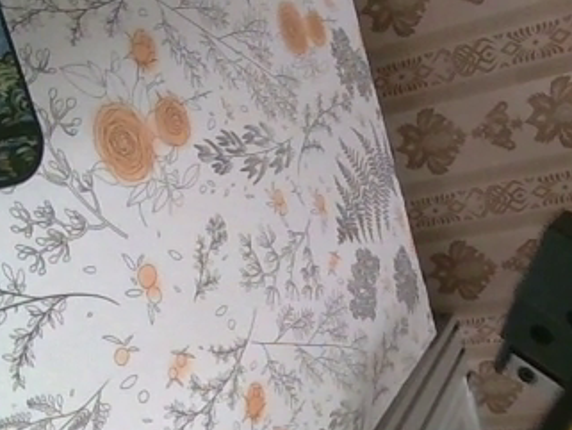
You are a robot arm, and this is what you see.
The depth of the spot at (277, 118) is 486 mm.
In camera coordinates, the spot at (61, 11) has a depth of 336 mm.
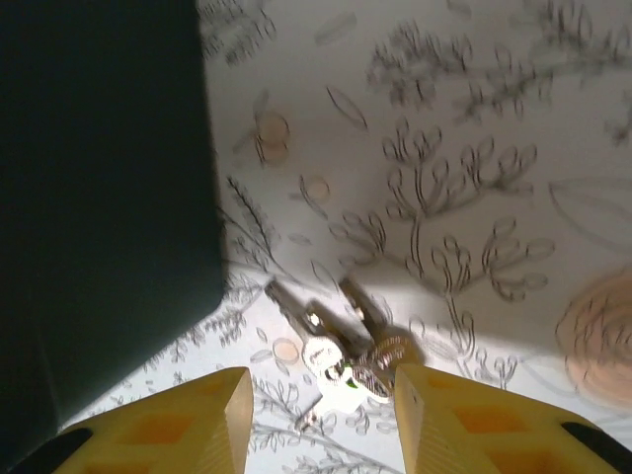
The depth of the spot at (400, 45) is 90 mm.
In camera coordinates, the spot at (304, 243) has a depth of 113 mm.
